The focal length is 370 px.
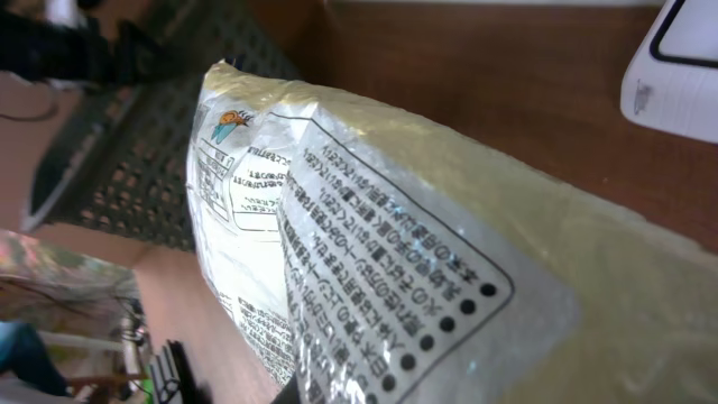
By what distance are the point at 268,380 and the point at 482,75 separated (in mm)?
495

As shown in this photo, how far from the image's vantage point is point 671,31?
296 mm

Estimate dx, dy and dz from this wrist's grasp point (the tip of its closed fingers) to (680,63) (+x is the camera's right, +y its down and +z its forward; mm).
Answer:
(257, -144, 191)

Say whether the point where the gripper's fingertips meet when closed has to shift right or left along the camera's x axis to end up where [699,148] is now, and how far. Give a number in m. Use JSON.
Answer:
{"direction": "right", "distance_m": 0.295}

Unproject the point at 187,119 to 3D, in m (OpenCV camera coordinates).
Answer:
(-0.228, -0.110, 0.493)

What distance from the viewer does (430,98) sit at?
0.525m

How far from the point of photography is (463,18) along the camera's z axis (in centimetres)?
55.7

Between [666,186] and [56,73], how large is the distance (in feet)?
1.924

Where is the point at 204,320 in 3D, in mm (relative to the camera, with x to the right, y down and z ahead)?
(-255, 202, 612)

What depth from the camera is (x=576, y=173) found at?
36.0cm

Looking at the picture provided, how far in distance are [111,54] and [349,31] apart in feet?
1.577

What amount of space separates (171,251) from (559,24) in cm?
80.7

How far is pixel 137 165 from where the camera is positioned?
504 mm

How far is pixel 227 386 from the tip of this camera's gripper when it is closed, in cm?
51.4

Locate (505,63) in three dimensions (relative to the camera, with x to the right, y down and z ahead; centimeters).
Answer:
(19.5, -17.9, 47.3)

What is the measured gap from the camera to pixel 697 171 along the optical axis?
0.303 meters

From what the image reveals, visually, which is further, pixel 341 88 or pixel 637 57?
pixel 341 88

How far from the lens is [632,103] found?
1.085ft

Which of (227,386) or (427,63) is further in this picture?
(427,63)

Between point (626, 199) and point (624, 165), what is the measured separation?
0.114ft

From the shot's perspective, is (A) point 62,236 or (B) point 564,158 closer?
(B) point 564,158

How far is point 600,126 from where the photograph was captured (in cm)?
36.6

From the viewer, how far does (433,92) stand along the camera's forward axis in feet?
1.731

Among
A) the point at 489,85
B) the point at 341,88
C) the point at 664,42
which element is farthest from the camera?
the point at 341,88

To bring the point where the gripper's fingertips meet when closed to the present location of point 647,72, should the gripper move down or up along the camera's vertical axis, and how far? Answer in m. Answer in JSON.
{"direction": "up", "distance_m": 0.142}

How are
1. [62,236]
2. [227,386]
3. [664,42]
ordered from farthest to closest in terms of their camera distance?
[62,236], [227,386], [664,42]

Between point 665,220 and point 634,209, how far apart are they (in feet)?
0.077
